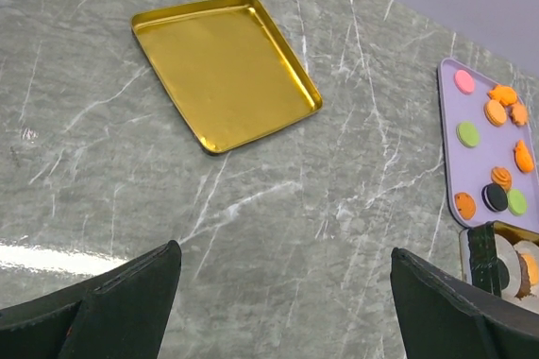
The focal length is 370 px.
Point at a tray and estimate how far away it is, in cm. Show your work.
Pixel: (227, 68)
Edges: (190, 4), (268, 134)
Span in the image = sqrt((268 - 190)**2 + (134 - 4)**2) = 152 px
Physical span ~ 18.2 cm
Depth = focal length * physical span / span in the image = 370 * 18.2 / 152 = 44.3 cm
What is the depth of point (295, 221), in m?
0.416
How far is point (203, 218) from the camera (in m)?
0.370
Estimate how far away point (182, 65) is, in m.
0.410
